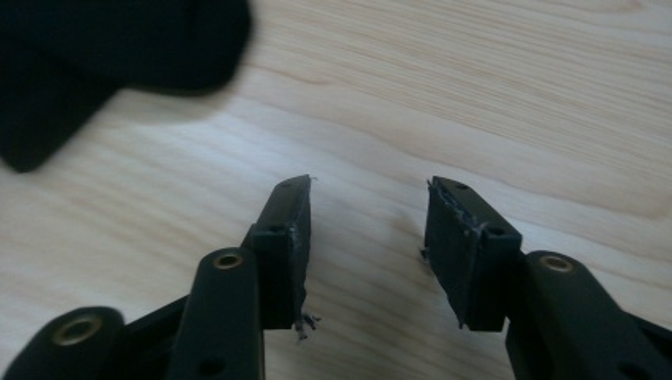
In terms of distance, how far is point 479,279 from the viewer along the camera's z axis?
70mm

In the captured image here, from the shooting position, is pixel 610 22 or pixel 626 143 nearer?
pixel 626 143

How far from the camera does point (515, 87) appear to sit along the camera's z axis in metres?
0.14

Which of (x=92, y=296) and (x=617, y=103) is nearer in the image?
(x=92, y=296)

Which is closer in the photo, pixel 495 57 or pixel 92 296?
pixel 92 296

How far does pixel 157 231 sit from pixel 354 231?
0.210 feet

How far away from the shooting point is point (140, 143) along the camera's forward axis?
12.4cm

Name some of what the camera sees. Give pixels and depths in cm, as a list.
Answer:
- black cloth (102, 54): 13.0 cm

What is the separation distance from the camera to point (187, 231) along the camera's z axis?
0.367 ft

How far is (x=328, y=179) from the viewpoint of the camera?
12.1 centimetres

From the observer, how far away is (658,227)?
0.387 feet

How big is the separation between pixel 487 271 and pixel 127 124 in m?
0.13

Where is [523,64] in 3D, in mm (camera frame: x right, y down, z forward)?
(79, -53, 144)

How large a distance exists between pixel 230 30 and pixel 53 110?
0.237 ft

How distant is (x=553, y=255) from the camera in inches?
2.70

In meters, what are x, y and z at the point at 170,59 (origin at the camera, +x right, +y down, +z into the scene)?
(-0.063, -0.050, 0.131)

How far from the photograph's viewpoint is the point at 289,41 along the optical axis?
145mm

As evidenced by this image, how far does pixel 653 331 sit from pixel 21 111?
189 mm
